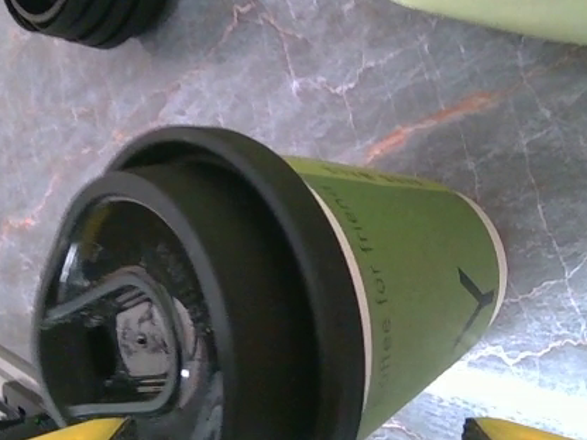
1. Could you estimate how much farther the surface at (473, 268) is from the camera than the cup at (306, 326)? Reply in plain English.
Depth difference is 0.057 m.
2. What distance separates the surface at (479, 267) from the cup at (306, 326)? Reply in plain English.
Roughly 0.079 m.
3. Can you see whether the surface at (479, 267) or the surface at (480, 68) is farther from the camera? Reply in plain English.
The surface at (480, 68), it's more distant.
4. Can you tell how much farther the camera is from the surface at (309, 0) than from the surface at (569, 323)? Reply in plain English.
Depth difference is 0.063 m.
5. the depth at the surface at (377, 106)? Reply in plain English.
The depth is 0.211 m.
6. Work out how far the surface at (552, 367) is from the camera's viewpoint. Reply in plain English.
That's 0.171 m.
